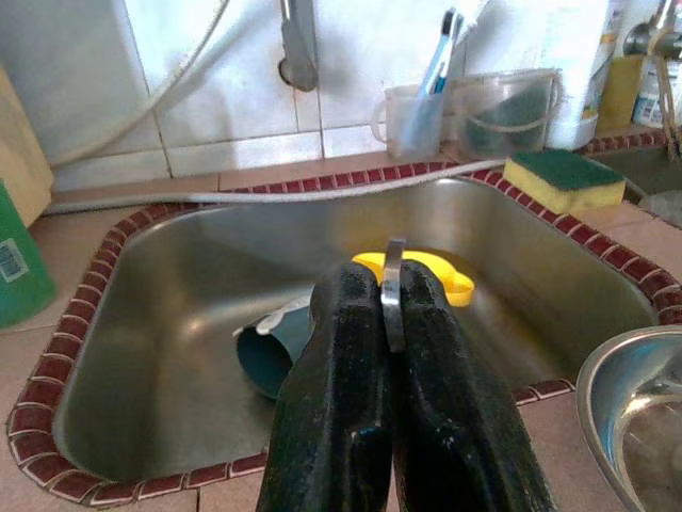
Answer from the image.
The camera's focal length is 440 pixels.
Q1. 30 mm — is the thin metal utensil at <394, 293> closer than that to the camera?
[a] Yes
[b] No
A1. [b]

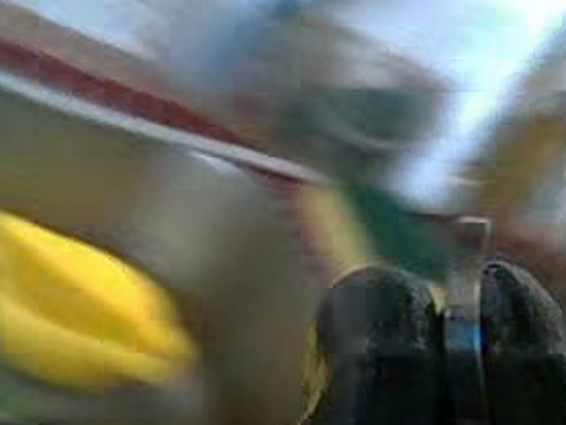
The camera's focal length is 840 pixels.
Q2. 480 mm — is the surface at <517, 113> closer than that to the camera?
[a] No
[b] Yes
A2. [a]

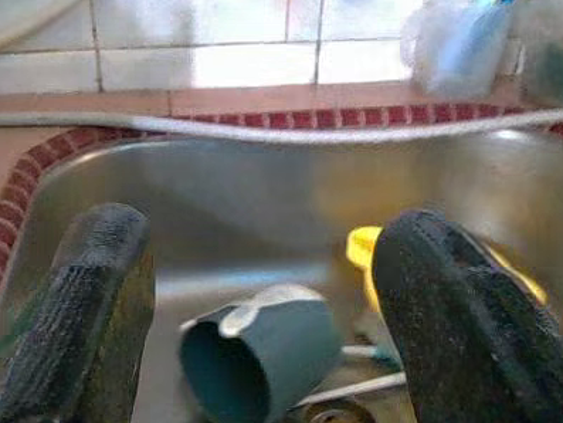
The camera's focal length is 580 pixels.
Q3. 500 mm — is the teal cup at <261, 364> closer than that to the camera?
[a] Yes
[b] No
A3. [a]

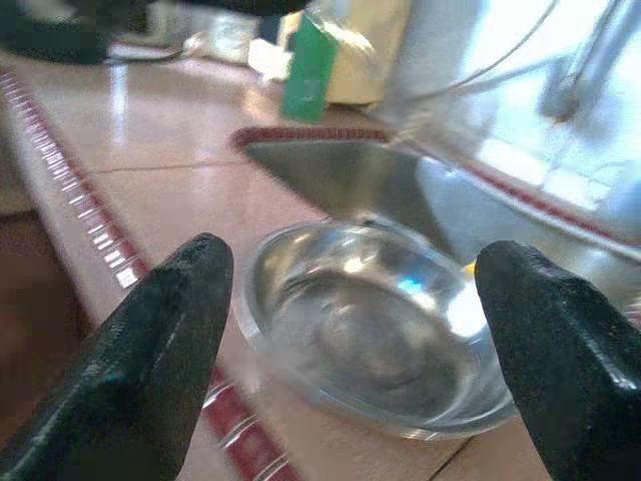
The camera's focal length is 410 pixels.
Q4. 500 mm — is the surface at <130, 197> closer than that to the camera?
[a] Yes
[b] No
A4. [a]

